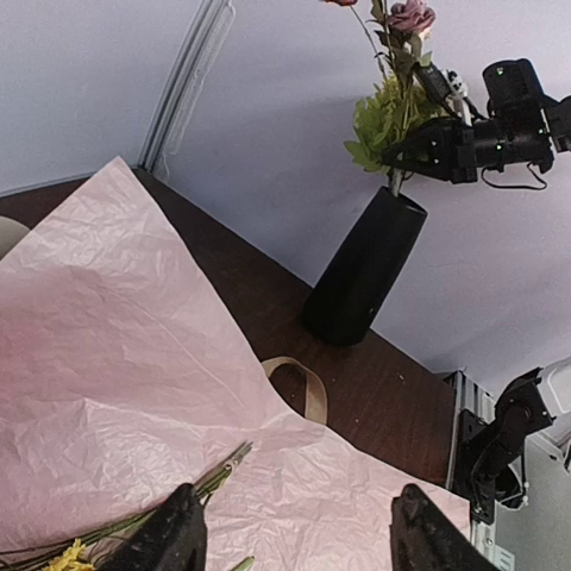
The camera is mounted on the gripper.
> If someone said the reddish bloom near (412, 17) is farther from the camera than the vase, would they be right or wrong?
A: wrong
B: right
A
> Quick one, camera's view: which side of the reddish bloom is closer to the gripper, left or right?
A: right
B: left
B
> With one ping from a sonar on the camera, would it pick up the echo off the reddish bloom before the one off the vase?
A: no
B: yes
B
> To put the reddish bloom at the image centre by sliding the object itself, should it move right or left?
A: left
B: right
A
